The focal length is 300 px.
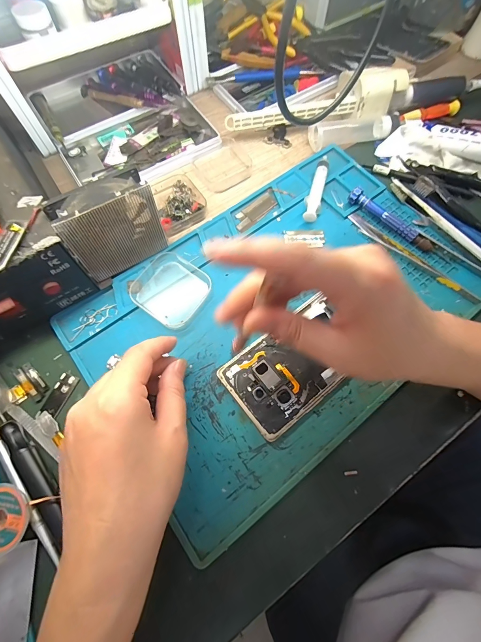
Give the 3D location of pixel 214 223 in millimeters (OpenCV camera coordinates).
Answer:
(-29, -106, 326)

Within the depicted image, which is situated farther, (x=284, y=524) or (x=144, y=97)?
(x=144, y=97)

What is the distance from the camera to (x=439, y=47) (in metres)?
0.416

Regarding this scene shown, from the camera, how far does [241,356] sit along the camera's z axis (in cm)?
27.1

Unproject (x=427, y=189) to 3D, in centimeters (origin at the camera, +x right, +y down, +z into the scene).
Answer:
(20.2, -14.1, 32.3)

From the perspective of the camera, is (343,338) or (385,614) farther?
(385,614)

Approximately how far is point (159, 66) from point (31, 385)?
43.7cm

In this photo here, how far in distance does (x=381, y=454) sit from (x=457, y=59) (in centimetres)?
55.9

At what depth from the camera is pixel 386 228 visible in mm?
328

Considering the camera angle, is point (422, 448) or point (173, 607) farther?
point (422, 448)

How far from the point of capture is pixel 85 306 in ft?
0.956

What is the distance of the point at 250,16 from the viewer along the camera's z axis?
41.9cm

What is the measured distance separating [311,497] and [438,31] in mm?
645

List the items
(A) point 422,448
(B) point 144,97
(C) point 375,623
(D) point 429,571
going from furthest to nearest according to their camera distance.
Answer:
(B) point 144,97
(D) point 429,571
(C) point 375,623
(A) point 422,448

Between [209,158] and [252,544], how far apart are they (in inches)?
15.57

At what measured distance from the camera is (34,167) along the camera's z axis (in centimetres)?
35.1

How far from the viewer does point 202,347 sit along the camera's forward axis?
28.0cm

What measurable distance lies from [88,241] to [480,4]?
60.9 cm

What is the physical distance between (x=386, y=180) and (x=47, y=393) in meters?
0.421

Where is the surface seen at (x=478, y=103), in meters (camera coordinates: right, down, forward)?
(0.316, -0.289, 0.399)

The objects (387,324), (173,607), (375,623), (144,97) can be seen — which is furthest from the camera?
(144,97)

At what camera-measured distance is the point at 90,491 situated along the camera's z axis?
0.157 meters

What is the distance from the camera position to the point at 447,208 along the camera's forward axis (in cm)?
33.1
